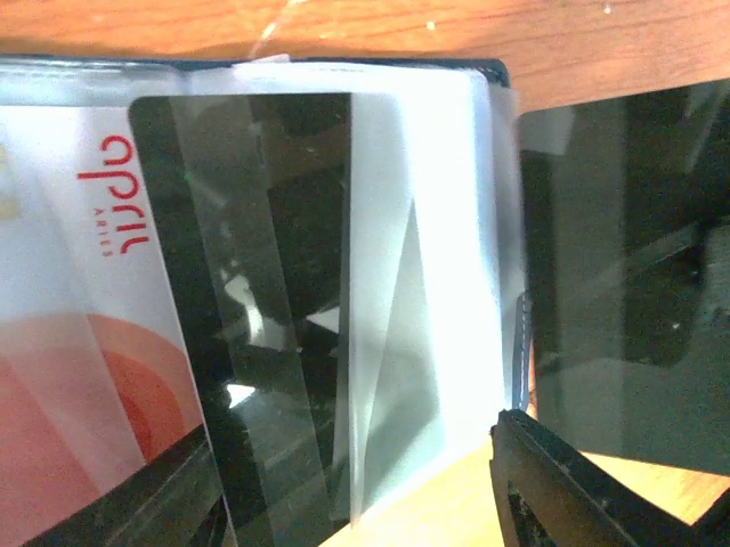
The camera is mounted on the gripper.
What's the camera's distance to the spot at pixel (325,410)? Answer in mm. approximately 94 millimeters
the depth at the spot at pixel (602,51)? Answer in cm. approximately 14 centimeters
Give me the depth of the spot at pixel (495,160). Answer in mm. approximately 103 millimeters
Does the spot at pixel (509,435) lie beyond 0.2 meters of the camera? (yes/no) no
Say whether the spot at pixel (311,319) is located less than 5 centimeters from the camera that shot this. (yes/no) no
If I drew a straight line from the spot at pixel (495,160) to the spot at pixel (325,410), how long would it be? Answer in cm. approximately 7 centimeters
